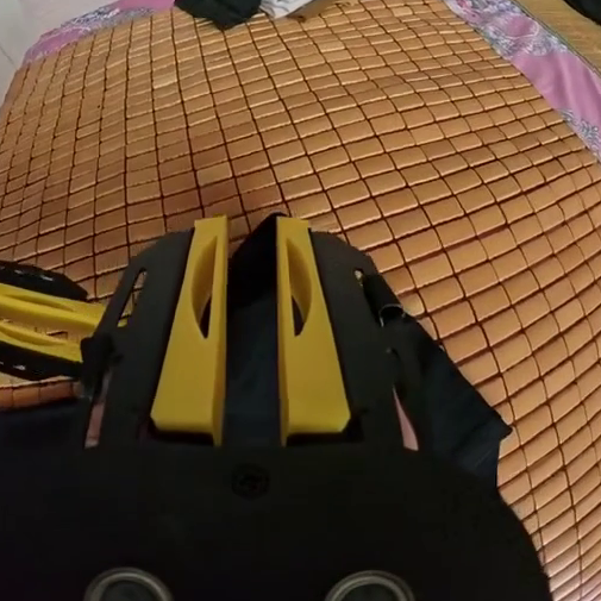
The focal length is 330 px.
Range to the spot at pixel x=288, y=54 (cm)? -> Roughly 38.9 centimetres from the viewpoint.
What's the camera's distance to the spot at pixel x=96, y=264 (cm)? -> 31.6 centimetres from the camera.
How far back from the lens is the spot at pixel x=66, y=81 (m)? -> Roughly 0.403 metres from the viewpoint.
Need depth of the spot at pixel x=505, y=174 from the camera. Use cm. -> About 33.2 centimetres.
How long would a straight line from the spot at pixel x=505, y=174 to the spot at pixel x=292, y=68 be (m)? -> Just about 0.309 metres.
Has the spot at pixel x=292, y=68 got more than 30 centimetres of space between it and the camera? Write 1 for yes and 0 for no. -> 1
